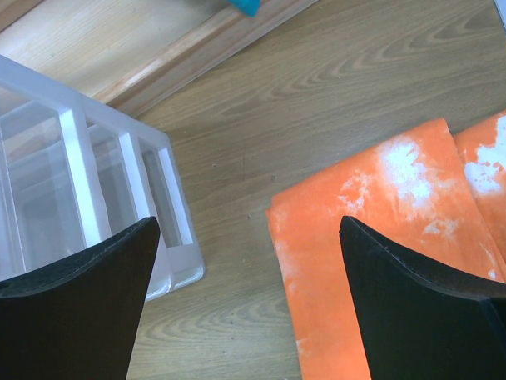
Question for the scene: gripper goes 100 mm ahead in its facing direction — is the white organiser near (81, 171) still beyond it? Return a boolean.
false
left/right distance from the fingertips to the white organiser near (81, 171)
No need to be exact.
left by 12 cm
